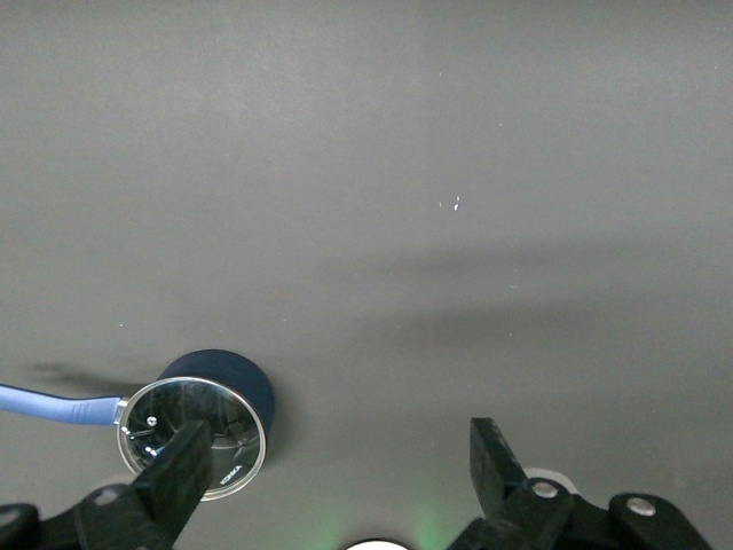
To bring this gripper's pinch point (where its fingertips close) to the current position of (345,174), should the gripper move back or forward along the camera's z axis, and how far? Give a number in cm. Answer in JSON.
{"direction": "forward", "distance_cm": 35.2}

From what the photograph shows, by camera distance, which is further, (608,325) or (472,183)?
(608,325)

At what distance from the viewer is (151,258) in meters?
0.543

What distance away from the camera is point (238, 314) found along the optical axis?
1.857 ft

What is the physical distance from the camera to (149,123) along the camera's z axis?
1.633ft

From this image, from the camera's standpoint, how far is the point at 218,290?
55.6 centimetres

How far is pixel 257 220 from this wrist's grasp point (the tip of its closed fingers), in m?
0.410

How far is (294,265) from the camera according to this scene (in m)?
0.548

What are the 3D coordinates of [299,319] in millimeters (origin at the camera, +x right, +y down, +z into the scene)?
(-90, 50, 568)

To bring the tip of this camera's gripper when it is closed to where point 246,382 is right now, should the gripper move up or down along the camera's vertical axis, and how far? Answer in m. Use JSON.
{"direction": "down", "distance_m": 0.066}

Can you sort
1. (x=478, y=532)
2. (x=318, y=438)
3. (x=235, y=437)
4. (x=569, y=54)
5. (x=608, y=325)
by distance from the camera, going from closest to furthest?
(x=478, y=532) < (x=569, y=54) < (x=235, y=437) < (x=608, y=325) < (x=318, y=438)

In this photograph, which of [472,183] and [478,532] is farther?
[472,183]

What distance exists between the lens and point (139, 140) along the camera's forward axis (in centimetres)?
50.3

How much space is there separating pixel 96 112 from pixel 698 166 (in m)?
0.695

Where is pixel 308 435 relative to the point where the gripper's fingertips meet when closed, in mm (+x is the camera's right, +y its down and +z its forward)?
(-76, 156, 455)

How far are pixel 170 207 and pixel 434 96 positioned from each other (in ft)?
1.093

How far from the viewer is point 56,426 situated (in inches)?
23.91

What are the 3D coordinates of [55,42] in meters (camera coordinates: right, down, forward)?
(-0.338, -0.254, 0.473)

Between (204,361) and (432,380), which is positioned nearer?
(204,361)

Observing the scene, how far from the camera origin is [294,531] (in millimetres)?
667

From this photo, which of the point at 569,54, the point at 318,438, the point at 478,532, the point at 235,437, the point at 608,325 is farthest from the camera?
the point at 318,438

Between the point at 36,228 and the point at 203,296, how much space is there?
8.34 inches

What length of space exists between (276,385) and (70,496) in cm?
35.9

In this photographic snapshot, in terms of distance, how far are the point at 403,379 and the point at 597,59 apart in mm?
443

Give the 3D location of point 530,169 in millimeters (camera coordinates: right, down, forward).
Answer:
(188, -129, 517)

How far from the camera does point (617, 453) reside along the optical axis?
24.89 inches

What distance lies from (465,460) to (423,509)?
0.344 feet
